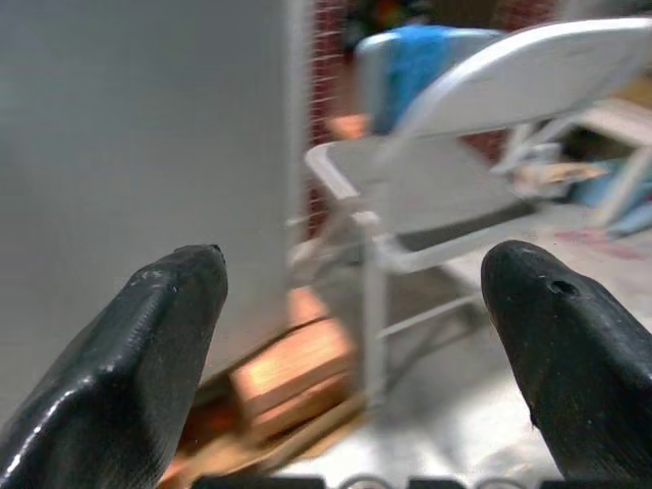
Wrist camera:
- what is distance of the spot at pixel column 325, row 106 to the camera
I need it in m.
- It's about 1.006 m away.
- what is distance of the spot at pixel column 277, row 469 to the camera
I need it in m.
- It's about 0.821 m away.
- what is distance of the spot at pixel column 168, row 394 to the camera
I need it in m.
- It's about 0.071 m away.
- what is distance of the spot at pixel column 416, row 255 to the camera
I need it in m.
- It's about 0.725 m away.
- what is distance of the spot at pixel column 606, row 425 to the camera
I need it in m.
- It's about 0.063 m away.
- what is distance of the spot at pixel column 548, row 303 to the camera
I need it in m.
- It's about 0.076 m away.
